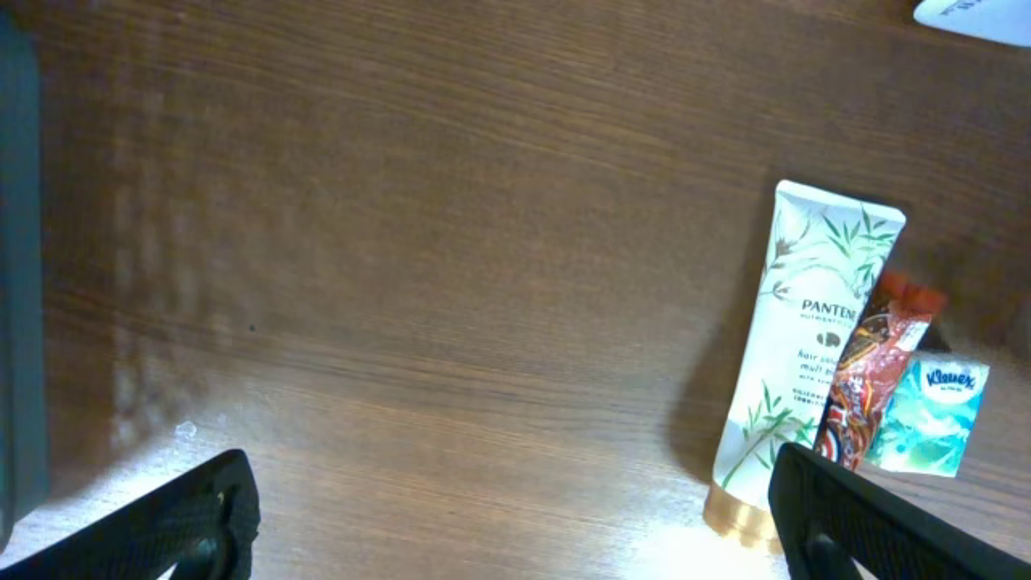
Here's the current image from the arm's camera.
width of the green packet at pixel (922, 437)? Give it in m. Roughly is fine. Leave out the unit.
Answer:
0.05
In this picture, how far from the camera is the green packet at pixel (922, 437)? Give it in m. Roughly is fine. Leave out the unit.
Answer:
0.31
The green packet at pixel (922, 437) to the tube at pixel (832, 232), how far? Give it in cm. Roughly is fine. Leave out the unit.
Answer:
14
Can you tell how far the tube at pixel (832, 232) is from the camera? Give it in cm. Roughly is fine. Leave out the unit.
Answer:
30
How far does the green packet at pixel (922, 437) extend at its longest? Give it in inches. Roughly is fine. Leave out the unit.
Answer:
3
